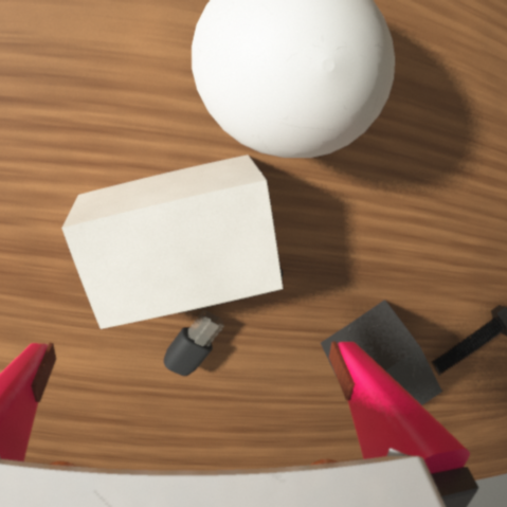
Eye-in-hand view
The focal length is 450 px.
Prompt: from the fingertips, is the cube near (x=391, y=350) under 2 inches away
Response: No.

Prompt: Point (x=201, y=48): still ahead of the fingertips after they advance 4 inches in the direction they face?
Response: No.

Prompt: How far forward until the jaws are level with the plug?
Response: 4 inches.

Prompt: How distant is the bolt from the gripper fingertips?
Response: 9 inches.

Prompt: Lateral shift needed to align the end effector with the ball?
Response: 1 inch right.

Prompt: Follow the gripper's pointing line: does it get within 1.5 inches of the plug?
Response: No.

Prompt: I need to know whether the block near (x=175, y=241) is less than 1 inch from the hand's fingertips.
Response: No.

